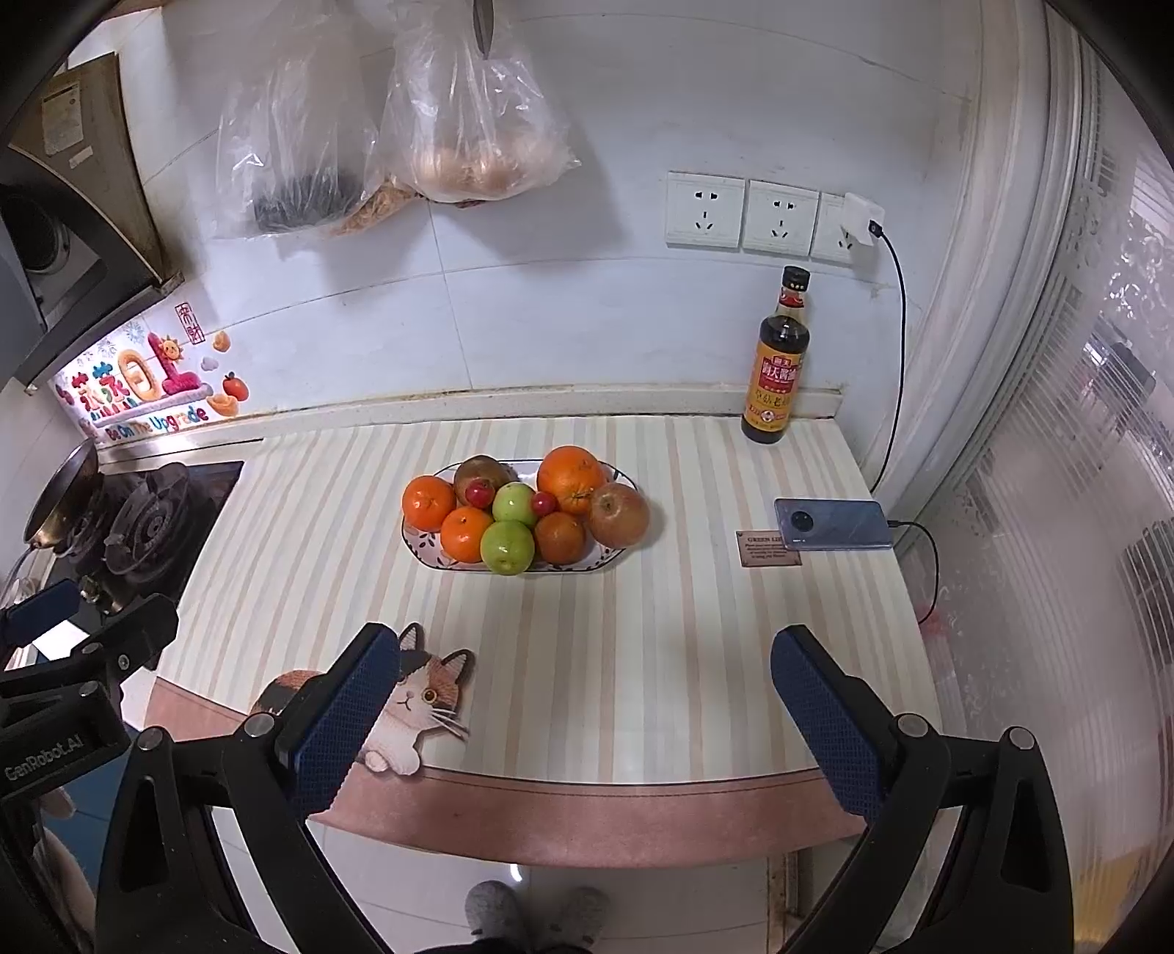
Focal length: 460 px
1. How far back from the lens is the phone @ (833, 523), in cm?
About 49.5 cm.
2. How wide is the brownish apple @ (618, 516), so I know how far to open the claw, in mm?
About 61 mm.
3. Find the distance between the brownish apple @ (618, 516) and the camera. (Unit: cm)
About 42.4 cm.
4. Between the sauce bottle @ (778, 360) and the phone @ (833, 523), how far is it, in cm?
About 20.8 cm.
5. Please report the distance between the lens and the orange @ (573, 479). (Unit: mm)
About 468 mm.
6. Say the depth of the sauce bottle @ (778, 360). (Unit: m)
About 0.490 m.
